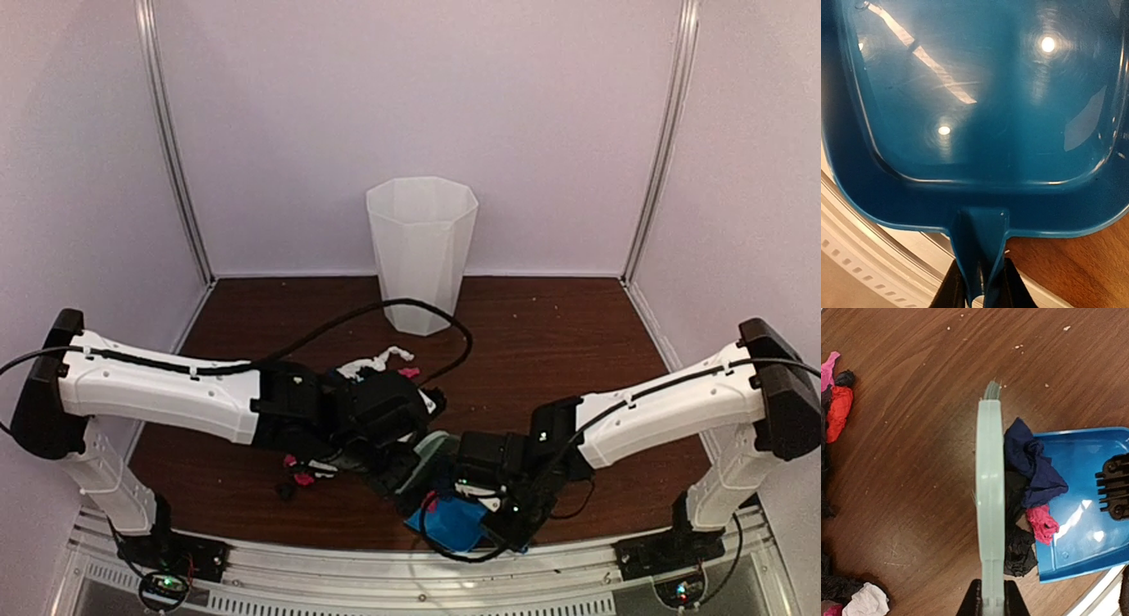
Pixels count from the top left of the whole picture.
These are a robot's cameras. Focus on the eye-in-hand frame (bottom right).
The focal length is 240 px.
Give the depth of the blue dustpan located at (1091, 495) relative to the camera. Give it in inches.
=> Maybe 7.5 in.
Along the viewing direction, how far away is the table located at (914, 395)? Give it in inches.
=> It's 8.6 in away.
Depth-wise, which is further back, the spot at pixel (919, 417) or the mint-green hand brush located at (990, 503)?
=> The spot at pixel (919, 417) is further.
